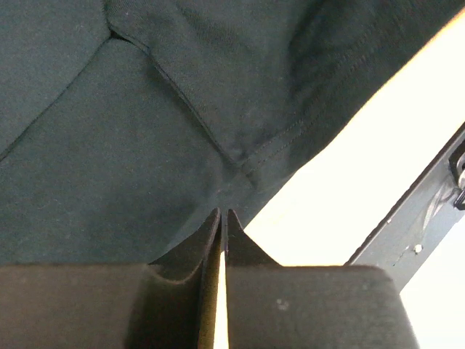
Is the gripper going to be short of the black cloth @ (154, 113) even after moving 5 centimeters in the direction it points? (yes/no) no
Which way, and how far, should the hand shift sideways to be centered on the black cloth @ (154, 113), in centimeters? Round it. 3 to the left
